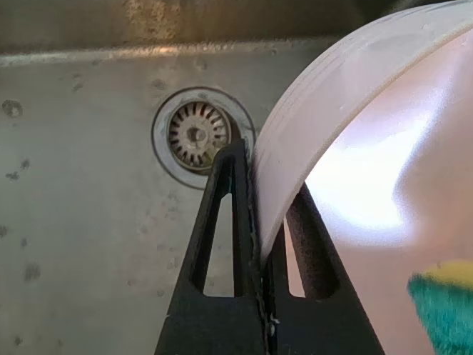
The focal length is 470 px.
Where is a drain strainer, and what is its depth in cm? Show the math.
Location: (204, 121)
Endpoints: (160, 161), (238, 103)
Apparent size = √((238 − 160)² + (161 − 103)²) = 97 px
Real size ≈ 11.3 cm
Distance from the camera = focal length × real size ÷ apparent size = 470 × 11.3 ÷ 97 = 54.8 cm
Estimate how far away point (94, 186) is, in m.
0.479
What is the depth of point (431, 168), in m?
0.175
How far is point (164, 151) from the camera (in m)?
0.503
